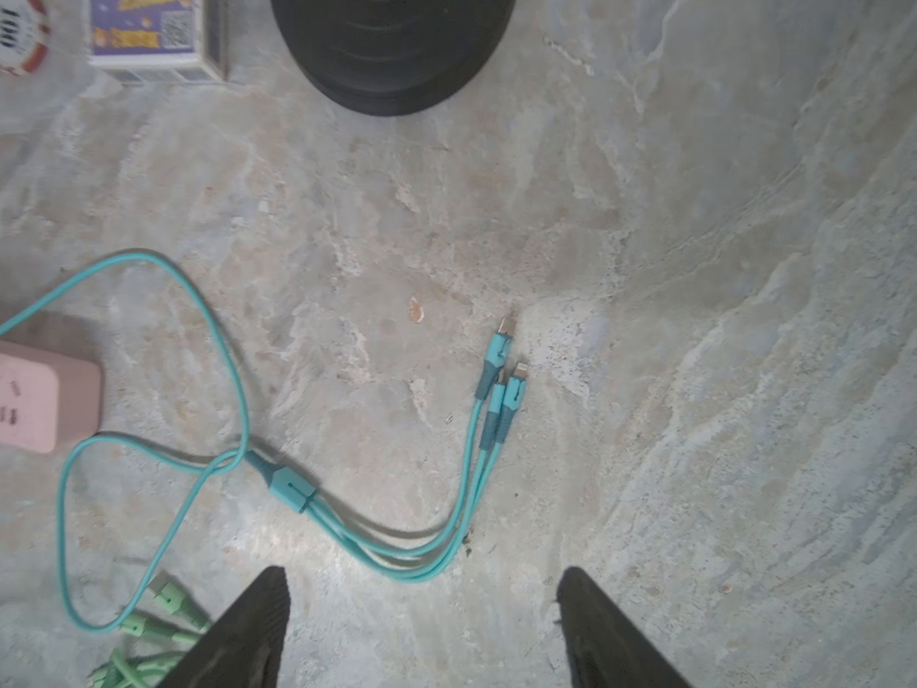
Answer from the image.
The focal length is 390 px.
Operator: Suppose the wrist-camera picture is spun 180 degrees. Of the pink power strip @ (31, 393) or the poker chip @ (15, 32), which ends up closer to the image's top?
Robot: The pink power strip
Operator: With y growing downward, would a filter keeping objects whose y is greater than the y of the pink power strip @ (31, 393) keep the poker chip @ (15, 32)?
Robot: No
